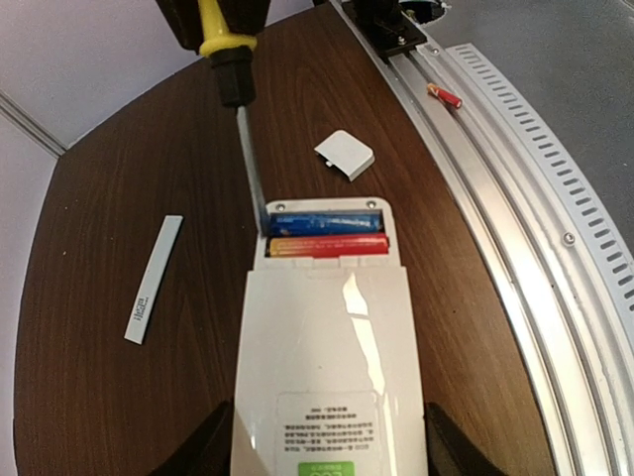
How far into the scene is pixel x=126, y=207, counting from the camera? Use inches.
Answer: 16.1in
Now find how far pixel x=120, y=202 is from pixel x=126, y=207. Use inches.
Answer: 0.9in
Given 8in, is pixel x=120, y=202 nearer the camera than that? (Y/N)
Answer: N
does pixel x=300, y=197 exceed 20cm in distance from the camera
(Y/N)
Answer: Y
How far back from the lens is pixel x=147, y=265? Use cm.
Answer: 34.9cm
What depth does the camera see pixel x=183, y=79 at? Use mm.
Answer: 519mm
